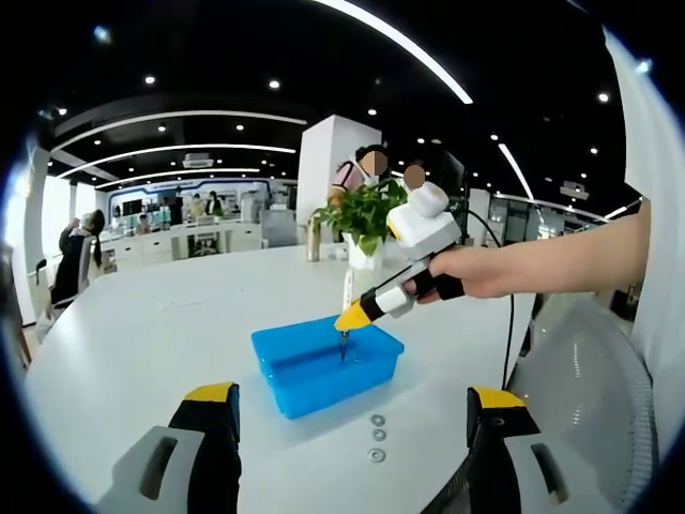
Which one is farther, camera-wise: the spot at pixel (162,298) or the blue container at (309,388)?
The spot at pixel (162,298)

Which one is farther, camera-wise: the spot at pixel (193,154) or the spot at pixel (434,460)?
The spot at pixel (193,154)

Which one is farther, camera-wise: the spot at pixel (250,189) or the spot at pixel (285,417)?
The spot at pixel (250,189)

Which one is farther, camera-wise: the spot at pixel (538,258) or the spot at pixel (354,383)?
The spot at pixel (354,383)

